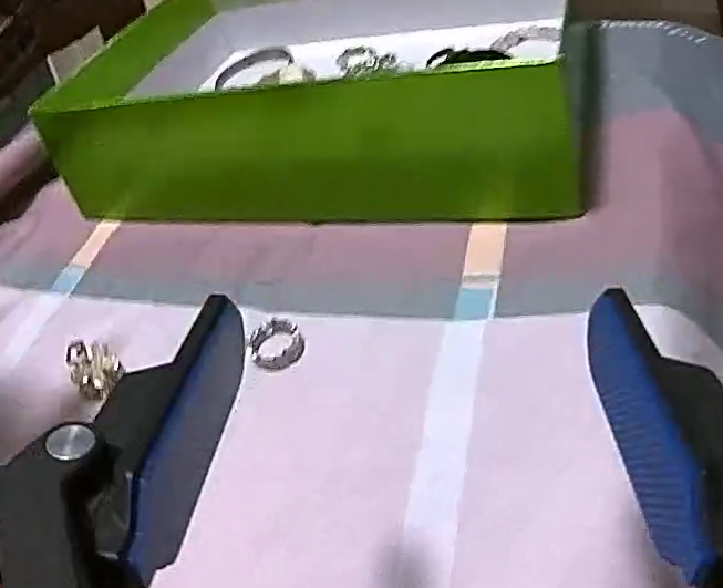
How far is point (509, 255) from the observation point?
0.265m

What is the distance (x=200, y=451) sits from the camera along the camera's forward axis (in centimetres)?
10.1

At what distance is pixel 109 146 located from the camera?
0.318 metres

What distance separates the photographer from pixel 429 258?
276 mm

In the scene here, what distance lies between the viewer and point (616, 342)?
10.8 cm

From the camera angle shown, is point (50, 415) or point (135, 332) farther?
point (135, 332)

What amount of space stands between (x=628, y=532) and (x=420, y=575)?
0.059m

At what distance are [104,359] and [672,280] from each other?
226mm

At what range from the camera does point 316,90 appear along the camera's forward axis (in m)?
0.258

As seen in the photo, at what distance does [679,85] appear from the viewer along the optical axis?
0.315 meters

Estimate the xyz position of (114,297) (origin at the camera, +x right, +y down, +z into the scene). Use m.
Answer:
(-0.116, 0.006, 0.309)

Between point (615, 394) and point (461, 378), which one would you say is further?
point (461, 378)

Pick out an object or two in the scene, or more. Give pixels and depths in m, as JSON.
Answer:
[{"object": "pink striped cloth-covered worktop", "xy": [433, 476], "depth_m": 0.205}, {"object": "shallow green cardboard box", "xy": [322, 166], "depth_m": 0.286}]

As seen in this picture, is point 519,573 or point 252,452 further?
point 252,452

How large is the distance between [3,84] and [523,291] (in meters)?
0.351

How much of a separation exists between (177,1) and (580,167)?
31.2 cm

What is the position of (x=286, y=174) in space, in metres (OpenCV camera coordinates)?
(-0.033, -0.052, 0.295)

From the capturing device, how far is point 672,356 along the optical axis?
209 millimetres
